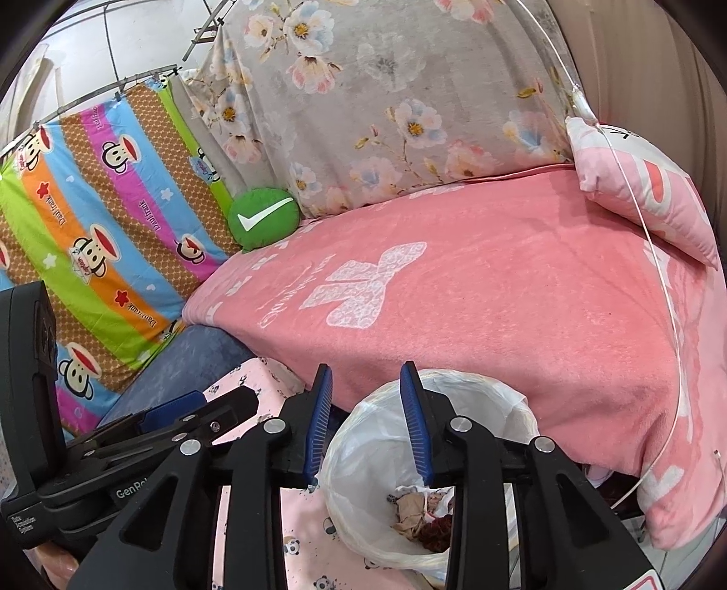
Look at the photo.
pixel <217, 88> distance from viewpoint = 31.8 inches.
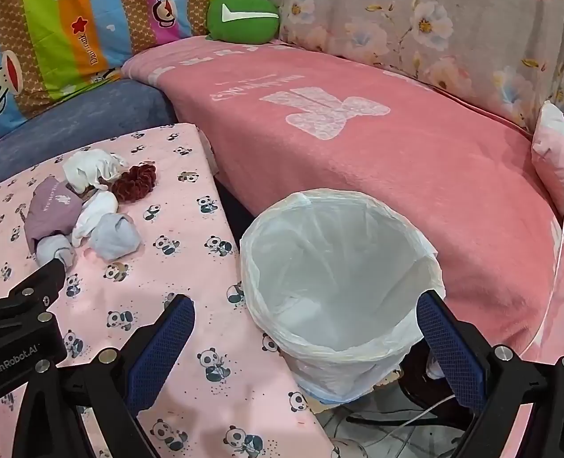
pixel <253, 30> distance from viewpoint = 39.4 inches.
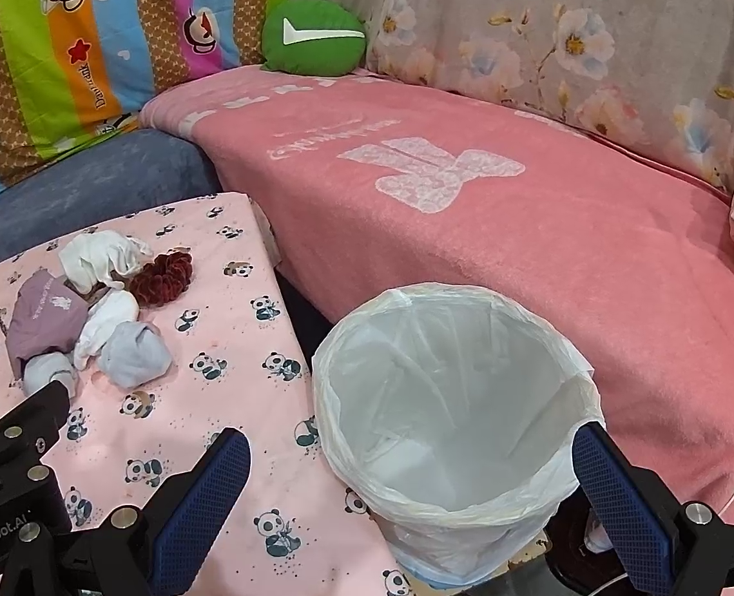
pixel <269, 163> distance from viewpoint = 23.7 inches.
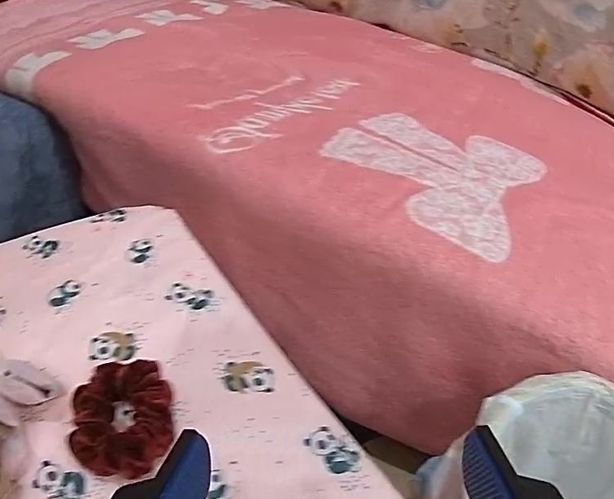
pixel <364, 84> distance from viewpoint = 27.0 inches.
